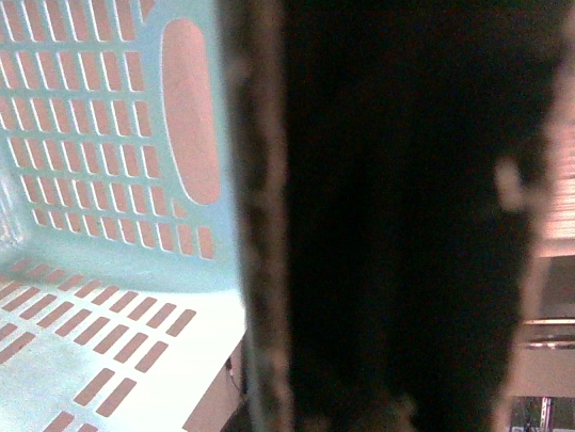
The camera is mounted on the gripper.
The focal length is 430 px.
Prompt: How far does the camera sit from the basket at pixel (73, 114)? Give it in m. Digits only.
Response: 0.265

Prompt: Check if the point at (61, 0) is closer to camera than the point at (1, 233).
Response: Yep.

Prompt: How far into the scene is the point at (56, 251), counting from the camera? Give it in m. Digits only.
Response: 0.312

